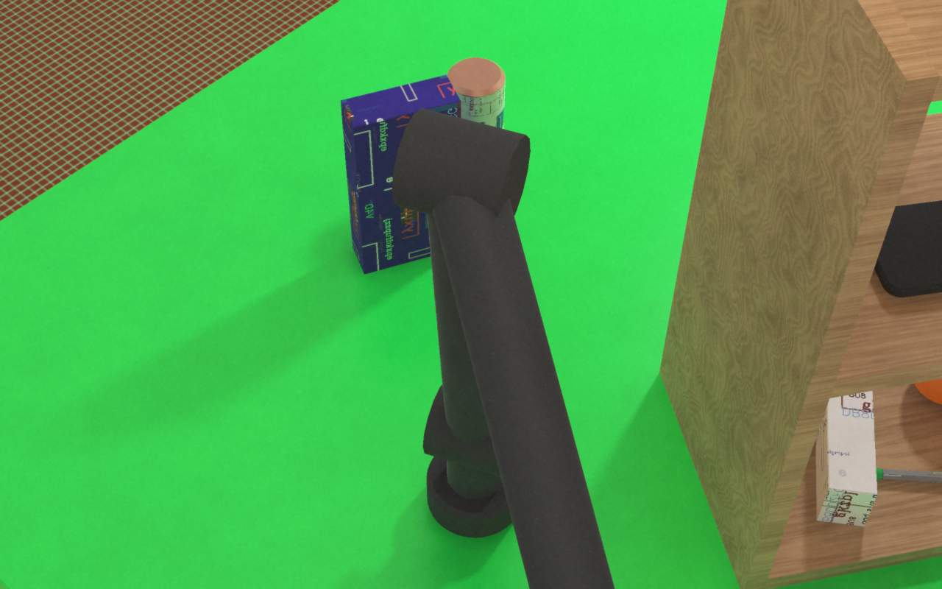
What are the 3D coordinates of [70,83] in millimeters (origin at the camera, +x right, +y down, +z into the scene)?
(-763, -401, 2701)

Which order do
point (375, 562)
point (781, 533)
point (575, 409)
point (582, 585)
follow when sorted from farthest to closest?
point (575, 409)
point (375, 562)
point (781, 533)
point (582, 585)

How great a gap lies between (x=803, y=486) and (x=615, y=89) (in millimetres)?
508

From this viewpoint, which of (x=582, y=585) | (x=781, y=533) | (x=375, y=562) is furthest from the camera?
(x=375, y=562)

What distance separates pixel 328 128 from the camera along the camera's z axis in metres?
1.43

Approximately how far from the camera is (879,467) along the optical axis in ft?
3.79

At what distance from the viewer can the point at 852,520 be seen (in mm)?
1114

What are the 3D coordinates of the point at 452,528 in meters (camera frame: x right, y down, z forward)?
(-0.015, 0.185, 1.123)

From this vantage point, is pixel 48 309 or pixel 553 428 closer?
pixel 553 428

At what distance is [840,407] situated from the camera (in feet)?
3.72

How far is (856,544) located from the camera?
1108 millimetres

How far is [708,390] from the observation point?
110.3 cm

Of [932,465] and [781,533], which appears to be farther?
[932,465]

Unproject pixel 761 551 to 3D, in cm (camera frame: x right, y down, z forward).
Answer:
(21.4, 18.9, 104.9)

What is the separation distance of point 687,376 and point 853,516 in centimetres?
16.8

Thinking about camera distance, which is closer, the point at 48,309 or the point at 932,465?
the point at 932,465

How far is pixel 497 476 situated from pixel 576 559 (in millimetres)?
352

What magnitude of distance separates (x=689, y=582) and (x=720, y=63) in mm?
407

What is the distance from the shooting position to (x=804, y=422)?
923 mm

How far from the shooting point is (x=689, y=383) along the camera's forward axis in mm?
1150

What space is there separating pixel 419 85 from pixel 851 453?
0.46 m

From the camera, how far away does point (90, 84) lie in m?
2.70

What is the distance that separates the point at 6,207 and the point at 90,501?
1.47 metres
